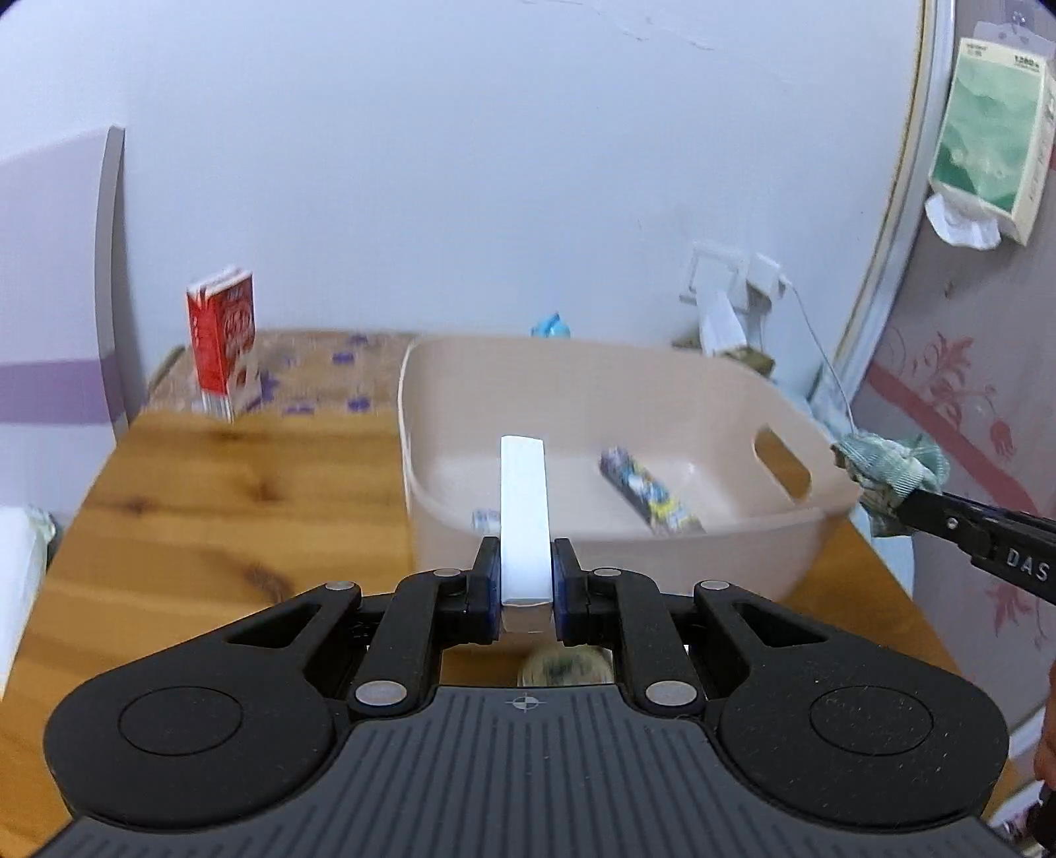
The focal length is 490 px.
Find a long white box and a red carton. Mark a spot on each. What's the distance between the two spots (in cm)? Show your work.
Long white box: pixel (523, 501), depth ≈ 14.7 cm
Red carton: pixel (222, 343), depth ≈ 36.1 cm
Offset in the image plane ≈ 27.8 cm
Depth offset = 36.1 - 14.7 = 21.4 cm
Total distance = √(offset in the image plane² + depth offset²) = √(27.8² + 21.4²) = 35.1 cm
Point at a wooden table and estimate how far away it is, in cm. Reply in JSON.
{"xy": [218, 515], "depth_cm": 31.2}
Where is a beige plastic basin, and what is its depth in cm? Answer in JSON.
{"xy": [740, 548], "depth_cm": 23.2}
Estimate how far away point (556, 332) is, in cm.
55.1
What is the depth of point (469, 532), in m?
0.19
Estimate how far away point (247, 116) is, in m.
0.41
